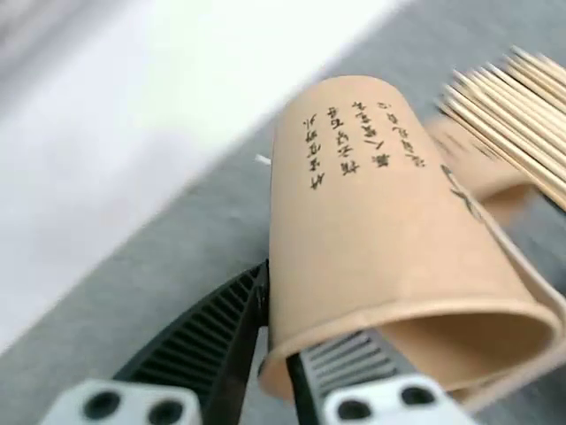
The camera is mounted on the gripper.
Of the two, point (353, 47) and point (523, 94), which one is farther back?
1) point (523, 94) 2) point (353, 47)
2
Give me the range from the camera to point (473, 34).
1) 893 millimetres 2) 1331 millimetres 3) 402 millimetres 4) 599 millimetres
3
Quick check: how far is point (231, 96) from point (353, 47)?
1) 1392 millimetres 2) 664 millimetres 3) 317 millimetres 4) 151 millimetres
4
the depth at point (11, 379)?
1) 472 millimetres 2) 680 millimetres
1
